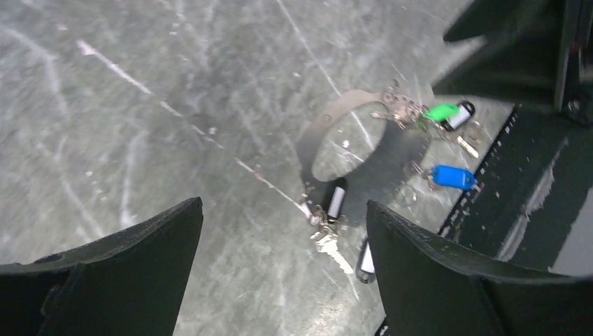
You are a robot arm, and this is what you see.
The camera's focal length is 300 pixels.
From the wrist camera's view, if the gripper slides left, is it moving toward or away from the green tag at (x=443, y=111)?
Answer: away from
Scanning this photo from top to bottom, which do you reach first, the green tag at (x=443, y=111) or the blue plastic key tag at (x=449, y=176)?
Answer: the green tag
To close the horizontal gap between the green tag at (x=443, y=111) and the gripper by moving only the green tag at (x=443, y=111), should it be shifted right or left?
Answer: left
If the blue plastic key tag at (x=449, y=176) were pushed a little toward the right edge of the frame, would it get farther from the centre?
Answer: yes
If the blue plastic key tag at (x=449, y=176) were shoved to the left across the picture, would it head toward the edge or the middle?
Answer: the middle
